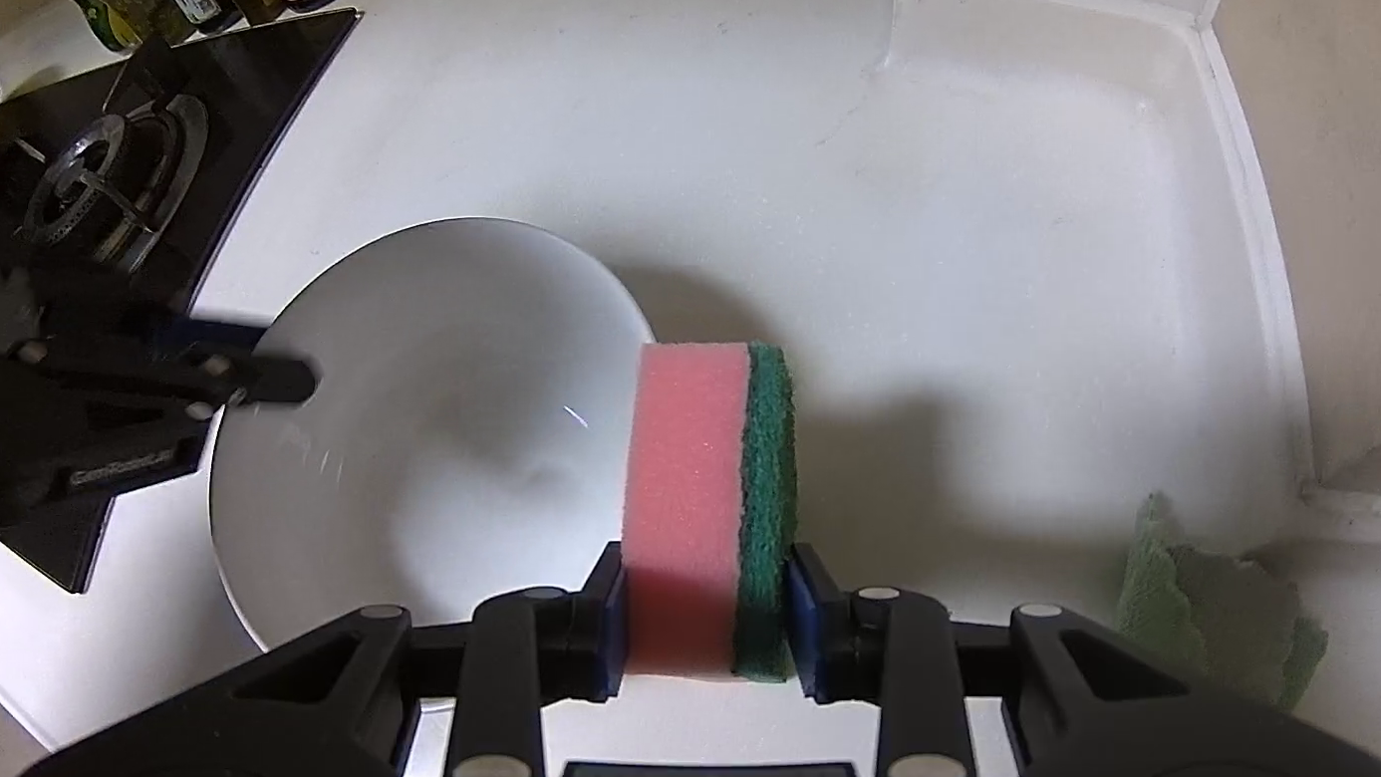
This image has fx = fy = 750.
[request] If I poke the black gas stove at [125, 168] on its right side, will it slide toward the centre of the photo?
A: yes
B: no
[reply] B
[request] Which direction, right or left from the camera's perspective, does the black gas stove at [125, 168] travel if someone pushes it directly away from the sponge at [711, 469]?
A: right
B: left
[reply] B
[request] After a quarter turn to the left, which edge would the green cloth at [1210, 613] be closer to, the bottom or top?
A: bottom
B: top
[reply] B
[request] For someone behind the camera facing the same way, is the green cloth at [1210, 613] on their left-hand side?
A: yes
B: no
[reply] B
